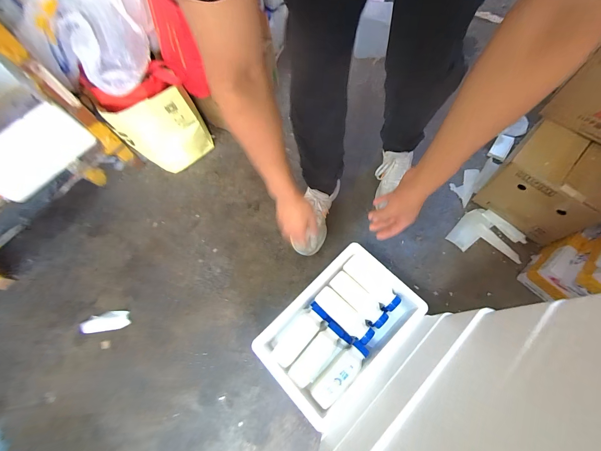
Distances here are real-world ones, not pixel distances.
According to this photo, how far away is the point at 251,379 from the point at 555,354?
65.5 cm

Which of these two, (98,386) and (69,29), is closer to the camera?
(69,29)

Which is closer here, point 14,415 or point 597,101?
point 597,101

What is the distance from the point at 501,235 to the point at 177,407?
0.96 m

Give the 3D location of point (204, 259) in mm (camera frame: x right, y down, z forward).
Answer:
(-284, 100, 818)

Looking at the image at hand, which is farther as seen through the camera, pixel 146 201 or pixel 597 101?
pixel 146 201

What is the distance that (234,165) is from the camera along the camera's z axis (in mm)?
936

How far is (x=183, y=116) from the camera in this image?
0.80 metres

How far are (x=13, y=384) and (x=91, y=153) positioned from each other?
63.3cm

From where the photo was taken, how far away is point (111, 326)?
2.517 feet

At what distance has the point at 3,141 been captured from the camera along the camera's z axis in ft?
2.31

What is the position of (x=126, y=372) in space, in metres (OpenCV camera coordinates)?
(-0.453, 0.383, 0.715)

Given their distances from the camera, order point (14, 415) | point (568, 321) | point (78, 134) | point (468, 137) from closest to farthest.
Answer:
point (568, 321)
point (468, 137)
point (14, 415)
point (78, 134)

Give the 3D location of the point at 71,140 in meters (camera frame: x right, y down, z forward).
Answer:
(-0.837, -0.309, 1.004)

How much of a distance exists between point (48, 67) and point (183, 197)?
1.421 feet

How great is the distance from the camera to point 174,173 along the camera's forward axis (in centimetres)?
94.5

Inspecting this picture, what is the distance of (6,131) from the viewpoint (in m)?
0.69

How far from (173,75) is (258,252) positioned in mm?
530

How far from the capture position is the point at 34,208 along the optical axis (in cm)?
73.7

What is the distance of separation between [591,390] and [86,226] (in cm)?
114.0

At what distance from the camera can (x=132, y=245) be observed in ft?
2.77

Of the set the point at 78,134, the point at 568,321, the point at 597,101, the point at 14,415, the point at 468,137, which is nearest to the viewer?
the point at 568,321

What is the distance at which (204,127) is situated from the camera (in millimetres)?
891
